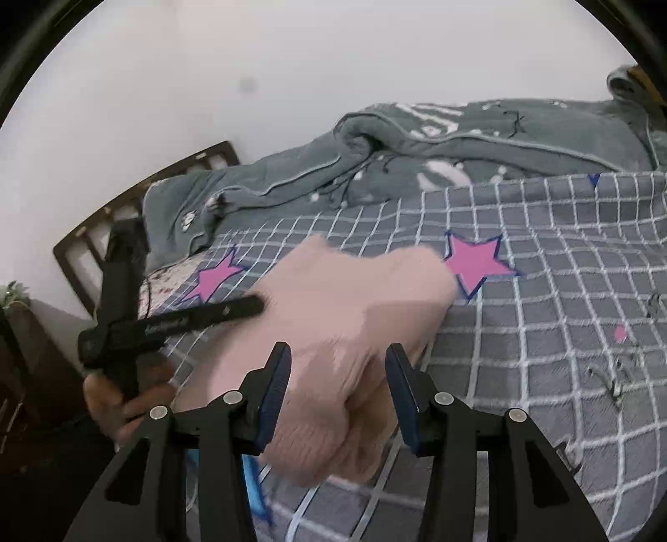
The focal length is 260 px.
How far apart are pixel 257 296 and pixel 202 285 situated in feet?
1.071

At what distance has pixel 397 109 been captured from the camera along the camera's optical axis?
18.86 inches

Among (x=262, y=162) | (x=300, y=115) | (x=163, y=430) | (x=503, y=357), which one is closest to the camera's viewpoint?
(x=163, y=430)

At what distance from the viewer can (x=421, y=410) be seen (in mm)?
71

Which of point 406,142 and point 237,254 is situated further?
point 237,254

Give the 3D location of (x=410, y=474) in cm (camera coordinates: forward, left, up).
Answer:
(12.3, -4.5, -11.8)

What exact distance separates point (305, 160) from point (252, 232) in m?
0.207

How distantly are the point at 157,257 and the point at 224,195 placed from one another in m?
0.372

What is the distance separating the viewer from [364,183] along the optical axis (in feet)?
1.499

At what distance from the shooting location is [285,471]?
4.65 inches

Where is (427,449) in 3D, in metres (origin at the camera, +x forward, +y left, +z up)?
(0.063, -0.027, -0.050)

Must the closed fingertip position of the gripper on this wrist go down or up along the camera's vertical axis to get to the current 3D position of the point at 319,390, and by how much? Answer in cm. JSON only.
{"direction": "down", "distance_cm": 2.3}

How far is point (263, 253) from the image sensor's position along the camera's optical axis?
1.582 ft

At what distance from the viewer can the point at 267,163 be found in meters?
0.658

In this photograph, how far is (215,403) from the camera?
0.070m

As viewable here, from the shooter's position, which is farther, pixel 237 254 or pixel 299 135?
pixel 299 135

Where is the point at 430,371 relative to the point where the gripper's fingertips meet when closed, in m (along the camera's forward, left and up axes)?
(0.060, -0.073, -0.034)

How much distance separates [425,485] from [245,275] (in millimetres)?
424

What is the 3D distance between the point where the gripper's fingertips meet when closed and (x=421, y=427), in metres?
0.067

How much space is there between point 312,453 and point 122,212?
1.112m

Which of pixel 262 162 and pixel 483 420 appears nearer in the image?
pixel 483 420

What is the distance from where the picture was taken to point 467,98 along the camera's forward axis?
0.529 m

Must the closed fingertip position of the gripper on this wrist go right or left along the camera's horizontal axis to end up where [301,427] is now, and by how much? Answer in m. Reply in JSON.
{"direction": "left", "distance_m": 0.022}

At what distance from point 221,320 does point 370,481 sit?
0.531 ft

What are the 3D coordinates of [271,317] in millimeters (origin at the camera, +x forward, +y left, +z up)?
(214, 57, -28)

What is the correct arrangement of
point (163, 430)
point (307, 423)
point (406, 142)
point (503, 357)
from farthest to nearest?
point (406, 142) → point (503, 357) → point (307, 423) → point (163, 430)

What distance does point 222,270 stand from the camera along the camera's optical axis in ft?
1.615
